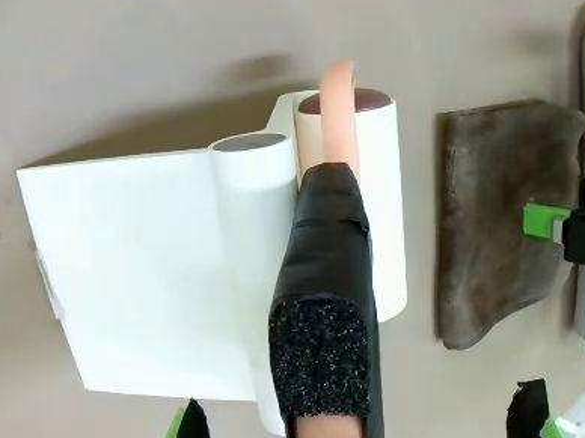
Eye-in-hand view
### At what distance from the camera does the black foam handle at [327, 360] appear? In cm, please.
10.5 cm

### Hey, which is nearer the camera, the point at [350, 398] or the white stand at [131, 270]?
the point at [350, 398]

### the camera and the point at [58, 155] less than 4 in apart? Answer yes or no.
no

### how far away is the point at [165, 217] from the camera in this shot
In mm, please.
184 mm

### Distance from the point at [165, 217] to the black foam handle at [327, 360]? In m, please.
0.098 m

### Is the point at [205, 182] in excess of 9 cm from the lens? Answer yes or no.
yes

